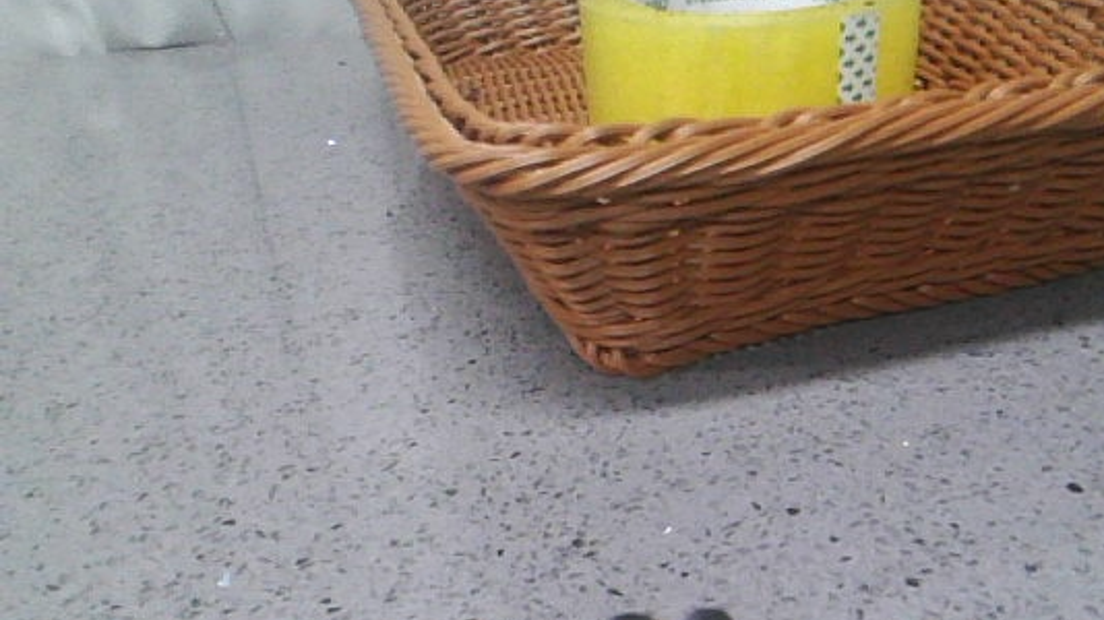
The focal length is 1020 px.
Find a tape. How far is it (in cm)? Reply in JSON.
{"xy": [668, 52], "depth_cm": 29.8}
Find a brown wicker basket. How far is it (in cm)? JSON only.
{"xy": [1067, 118], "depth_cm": 21.9}
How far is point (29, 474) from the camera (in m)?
0.236
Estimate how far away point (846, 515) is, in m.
0.210
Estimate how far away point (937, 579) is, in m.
0.194
